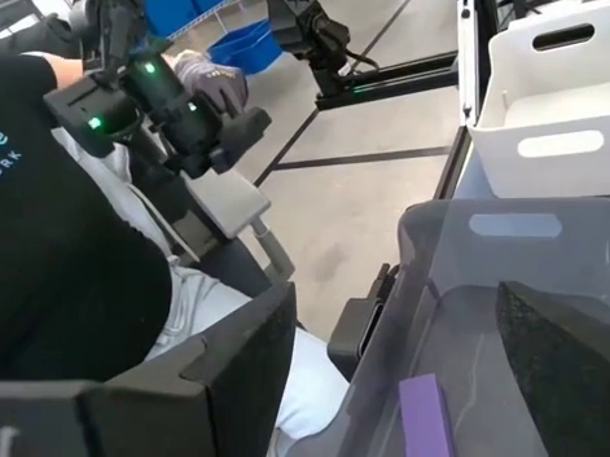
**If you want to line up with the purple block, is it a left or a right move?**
right

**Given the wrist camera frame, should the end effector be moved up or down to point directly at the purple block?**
down

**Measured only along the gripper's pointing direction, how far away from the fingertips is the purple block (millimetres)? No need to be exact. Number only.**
103

